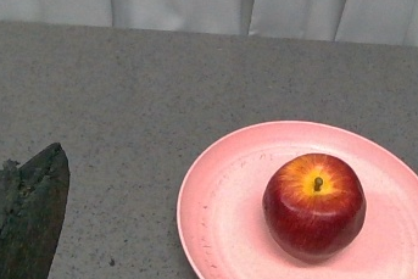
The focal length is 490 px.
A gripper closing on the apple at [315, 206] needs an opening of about 8.0 cm.
